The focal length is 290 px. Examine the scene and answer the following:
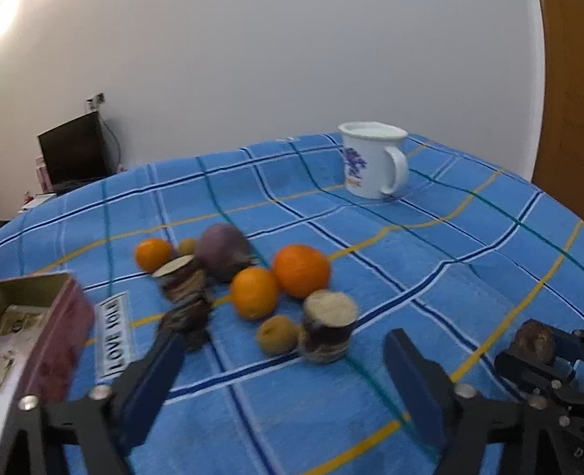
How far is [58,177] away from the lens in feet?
5.16

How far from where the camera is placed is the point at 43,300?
20.3cm

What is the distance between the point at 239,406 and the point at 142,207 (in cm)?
31.0

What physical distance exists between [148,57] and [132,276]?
154.5 cm

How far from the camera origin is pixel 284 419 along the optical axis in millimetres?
137

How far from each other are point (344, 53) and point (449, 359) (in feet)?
4.21

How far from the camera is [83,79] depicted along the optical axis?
1.30m

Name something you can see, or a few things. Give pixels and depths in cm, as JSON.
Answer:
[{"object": "dark television", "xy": [72, 154], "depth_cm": 145.0}, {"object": "white mug", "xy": [372, 160], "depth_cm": 36.3}, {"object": "blue plaid tablecloth", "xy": [454, 254], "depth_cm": 26.1}]

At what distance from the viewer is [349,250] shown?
0.28 m

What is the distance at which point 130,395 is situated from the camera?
0.06 metres

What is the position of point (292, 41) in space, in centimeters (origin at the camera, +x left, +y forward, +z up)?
(-0.9, 107.9, 89.8)

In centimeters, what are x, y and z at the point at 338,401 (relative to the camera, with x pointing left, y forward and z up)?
(-2.8, 14.6, -9.6)

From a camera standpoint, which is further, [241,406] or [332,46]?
[332,46]

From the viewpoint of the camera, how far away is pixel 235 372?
166mm

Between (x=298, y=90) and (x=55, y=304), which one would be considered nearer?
(x=55, y=304)

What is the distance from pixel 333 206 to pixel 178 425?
30.1 cm

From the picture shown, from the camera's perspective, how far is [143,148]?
1.50 m

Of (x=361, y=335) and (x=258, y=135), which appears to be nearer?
(x=361, y=335)
